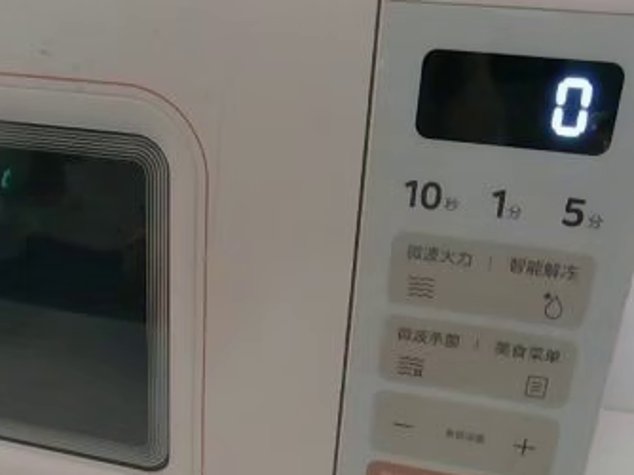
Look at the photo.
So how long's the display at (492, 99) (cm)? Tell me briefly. The estimated length of the display at (492, 99) is 5 cm.
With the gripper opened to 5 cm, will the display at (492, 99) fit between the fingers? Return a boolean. True
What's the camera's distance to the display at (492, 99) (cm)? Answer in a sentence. The estimated depth of the display at (492, 99) from the camera is 20 cm.
